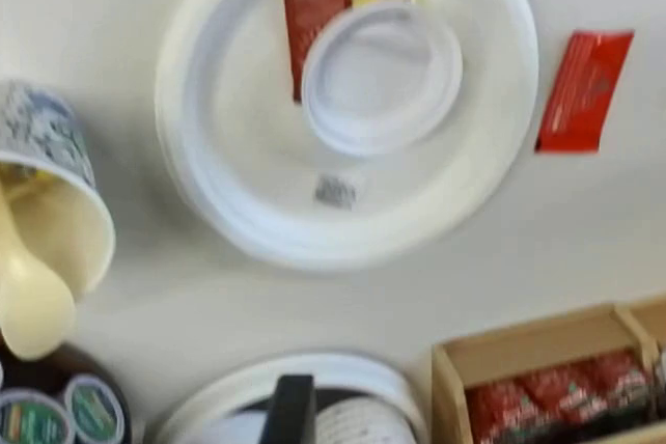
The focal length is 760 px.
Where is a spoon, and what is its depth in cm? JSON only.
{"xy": [33, 302], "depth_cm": 33.6}
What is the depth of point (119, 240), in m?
0.460
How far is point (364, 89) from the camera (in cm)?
44.1
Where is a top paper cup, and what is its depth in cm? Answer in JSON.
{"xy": [16, 128], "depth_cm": 33.4}
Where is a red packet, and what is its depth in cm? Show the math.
Pixel: (597, 50)
Opposite edges: (564, 152), (601, 33)
Size in pixels = √((601 - 564)² + (152 - 33)²) = 125 px
True size ≈ 7.7 cm
Distance from the camera = focal length · true size / size in pixels = 760 · 7.7 / 125 = 46.8 cm
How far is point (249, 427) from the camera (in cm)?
53.3
